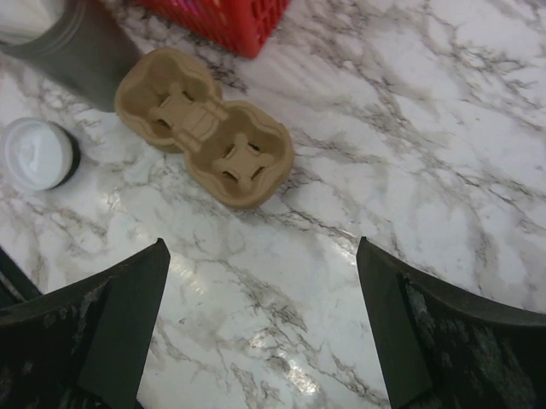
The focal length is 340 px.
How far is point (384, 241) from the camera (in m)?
0.402
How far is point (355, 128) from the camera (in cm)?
42.1
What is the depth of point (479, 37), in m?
0.419
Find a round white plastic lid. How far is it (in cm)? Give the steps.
Pixel: (37, 155)
Edges: (36, 118), (36, 190)
Size in the image = 190 − 118 = 72 px
Actual size ≈ 9.2 cm
Distance = focal length × actual size ÷ size in the image = 340 × 9.2 ÷ 72 = 43.4 cm
